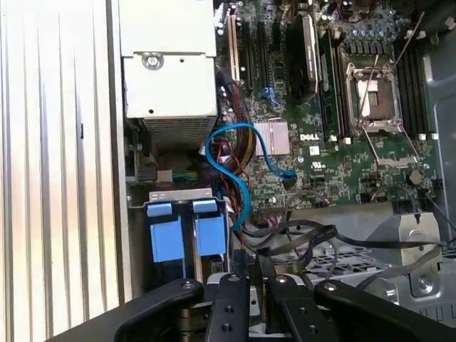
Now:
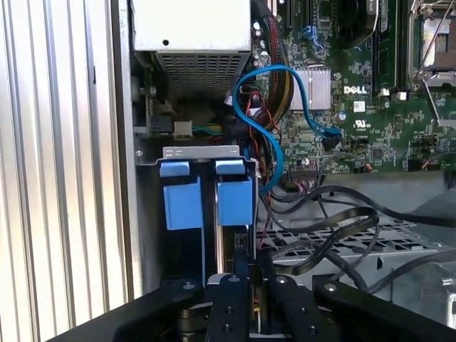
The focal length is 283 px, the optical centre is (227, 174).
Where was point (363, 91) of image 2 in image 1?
[316, 138]
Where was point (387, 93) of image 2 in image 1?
[335, 139]
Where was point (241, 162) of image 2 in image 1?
[213, 201]
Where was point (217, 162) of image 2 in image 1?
[194, 203]
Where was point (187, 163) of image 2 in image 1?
[169, 204]
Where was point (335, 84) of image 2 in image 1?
[293, 133]
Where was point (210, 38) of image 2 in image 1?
[185, 107]
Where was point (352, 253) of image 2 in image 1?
[317, 277]
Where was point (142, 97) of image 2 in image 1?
[130, 153]
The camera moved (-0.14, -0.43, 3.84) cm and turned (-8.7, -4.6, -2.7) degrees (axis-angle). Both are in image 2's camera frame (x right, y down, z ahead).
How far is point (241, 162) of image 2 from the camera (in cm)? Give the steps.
In image 1: (213, 201)
Lens distortion: small
Without the rotation = (213, 201) rotated by (8.7, 4.6, 2.7) degrees = (236, 158)
Parallax in x = 236 − 241 = -5 px, too small to triangulate
Depth ≈ 16.3 cm
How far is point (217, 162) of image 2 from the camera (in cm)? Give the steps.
In image 1: (194, 203)
Lens distortion: small
Without the rotation = (194, 203) rotated by (8.7, 4.6, 2.7) degrees = (217, 159)
Parallax in y = 159 − 162 = -3 px, too small to triangulate
Depth ≈ 16.3 cm
